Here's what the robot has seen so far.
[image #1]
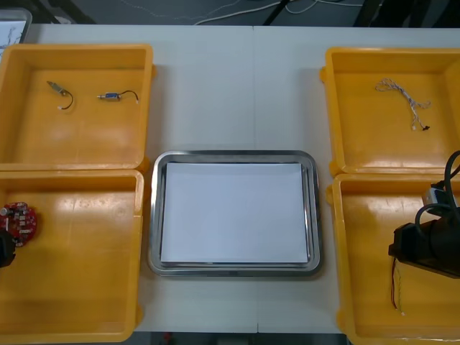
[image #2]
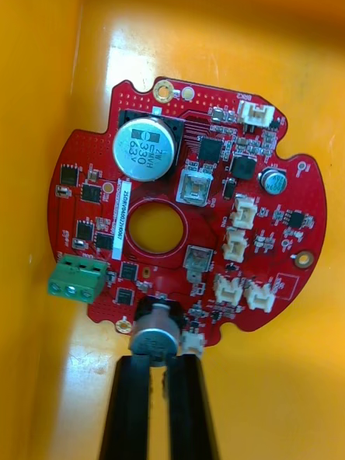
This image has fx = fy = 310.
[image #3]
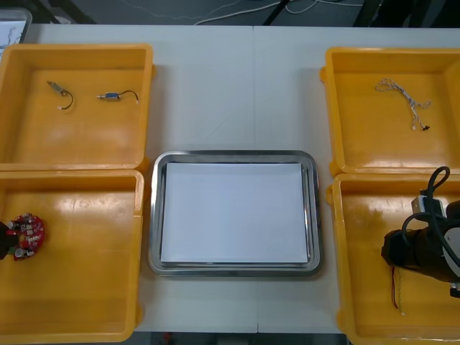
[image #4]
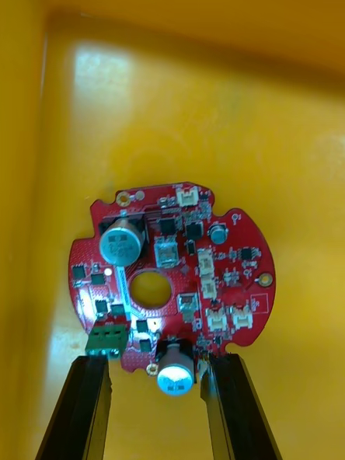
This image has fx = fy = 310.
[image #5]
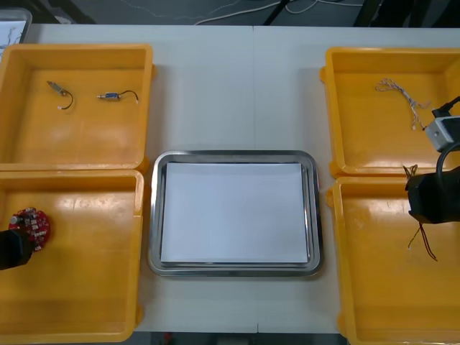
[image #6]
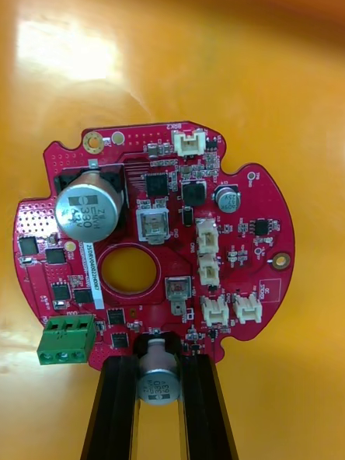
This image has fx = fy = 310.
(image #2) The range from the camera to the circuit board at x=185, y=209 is 0.107 metres.
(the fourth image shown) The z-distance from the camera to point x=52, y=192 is 0.126 metres.
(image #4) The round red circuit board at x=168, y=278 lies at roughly 0.133 metres from the camera.
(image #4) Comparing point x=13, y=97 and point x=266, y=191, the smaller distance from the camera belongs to point x=13, y=97.
